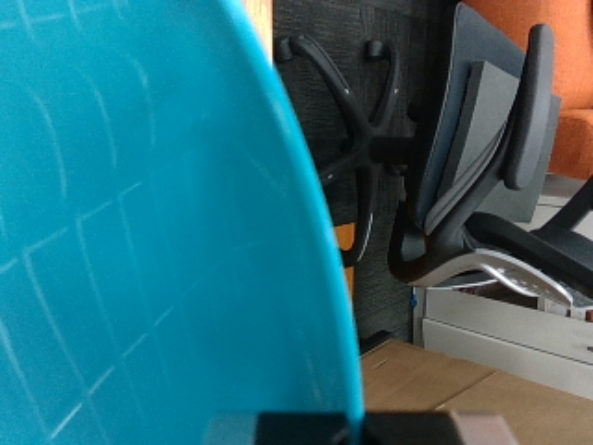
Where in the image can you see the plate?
(149, 223)

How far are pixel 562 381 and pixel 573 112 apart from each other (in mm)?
751

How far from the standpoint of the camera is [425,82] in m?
1.788

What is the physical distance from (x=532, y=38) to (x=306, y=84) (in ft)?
2.058

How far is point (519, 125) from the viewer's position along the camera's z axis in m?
0.880

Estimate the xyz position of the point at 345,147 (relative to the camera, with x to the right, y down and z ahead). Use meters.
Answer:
(0.100, -0.188, 1.438)

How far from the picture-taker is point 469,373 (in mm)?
1402

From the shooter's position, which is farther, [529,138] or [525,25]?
[525,25]

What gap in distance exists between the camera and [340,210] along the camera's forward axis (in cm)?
156.4

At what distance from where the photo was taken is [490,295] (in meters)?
1.798

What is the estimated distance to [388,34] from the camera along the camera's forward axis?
63.65 inches

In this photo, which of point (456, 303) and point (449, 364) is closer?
point (449, 364)

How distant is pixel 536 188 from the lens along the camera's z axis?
1.348m

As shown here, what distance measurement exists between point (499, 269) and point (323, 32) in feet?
2.445

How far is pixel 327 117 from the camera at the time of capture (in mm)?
1471

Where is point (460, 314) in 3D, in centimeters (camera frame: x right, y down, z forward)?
(49.8, 30.0, 183.6)

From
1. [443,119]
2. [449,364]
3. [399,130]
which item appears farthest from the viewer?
[399,130]

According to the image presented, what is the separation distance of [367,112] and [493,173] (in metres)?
0.724
